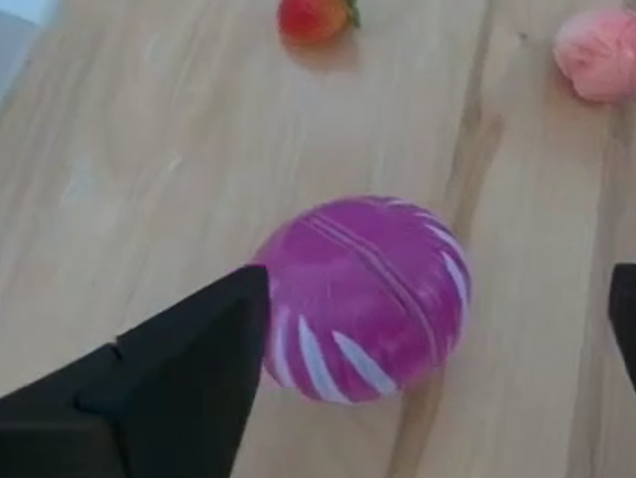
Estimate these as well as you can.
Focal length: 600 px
The pink ball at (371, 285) moves left: farther from gripper? -> Yes.
In the picture, does the small strawberry at (317, 8) sit to the left or to the right of the jaws of the gripper? -> left
Which vertical direction in the image takes the gripper toward the small strawberry at (317, 8), down or up? -> up
